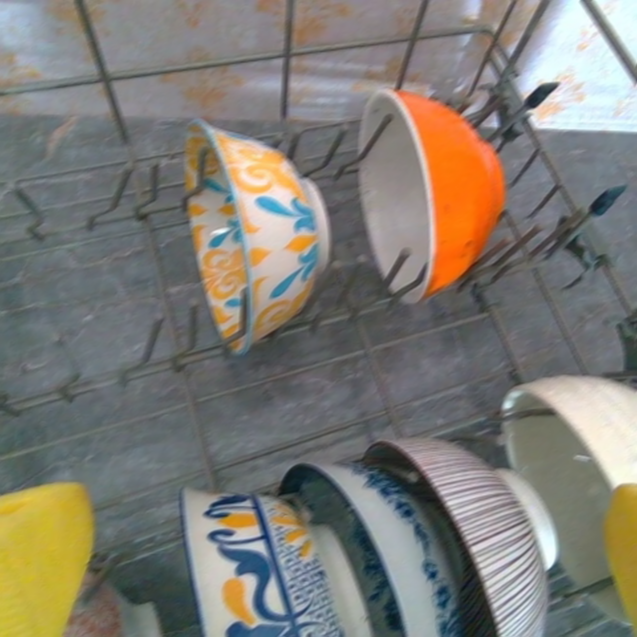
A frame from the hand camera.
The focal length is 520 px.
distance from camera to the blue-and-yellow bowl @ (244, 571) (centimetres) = 17.0
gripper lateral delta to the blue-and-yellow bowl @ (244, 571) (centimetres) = left by 3.5
